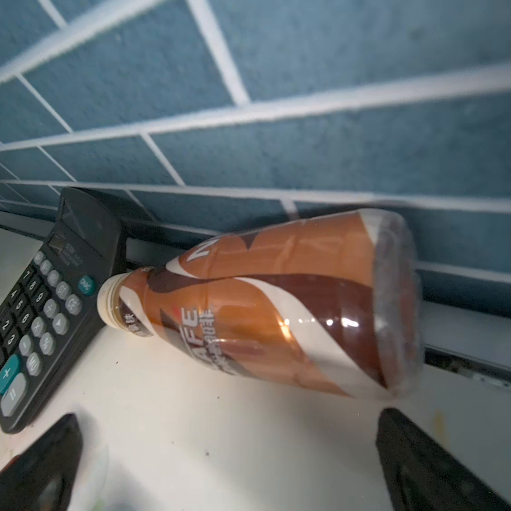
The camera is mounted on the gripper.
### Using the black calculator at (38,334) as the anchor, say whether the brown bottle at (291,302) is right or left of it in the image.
Right

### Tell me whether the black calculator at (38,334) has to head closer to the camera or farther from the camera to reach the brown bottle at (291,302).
Closer

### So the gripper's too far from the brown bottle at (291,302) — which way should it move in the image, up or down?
Up

